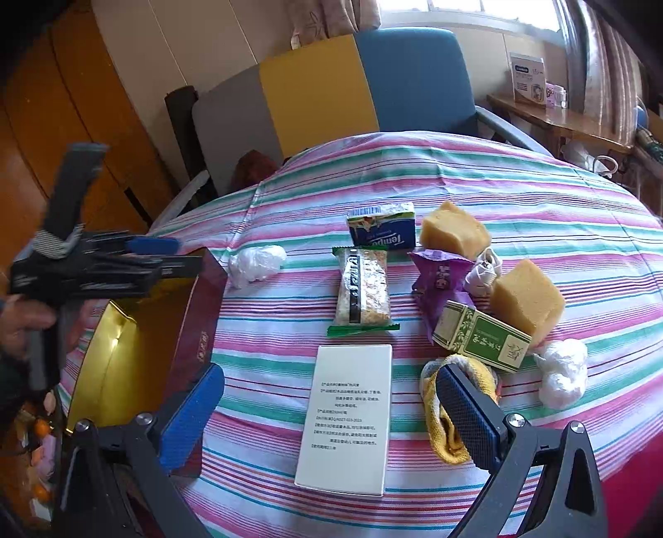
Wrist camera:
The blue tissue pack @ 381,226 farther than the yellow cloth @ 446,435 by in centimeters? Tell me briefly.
15.3 centimeters more distance.
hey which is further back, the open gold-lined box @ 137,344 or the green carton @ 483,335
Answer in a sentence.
The open gold-lined box is further away.
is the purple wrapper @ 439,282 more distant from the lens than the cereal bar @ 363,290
nope
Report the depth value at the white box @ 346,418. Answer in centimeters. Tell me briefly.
Around 13.6 centimeters.
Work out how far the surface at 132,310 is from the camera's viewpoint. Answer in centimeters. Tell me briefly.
Roughly 37.5 centimeters.
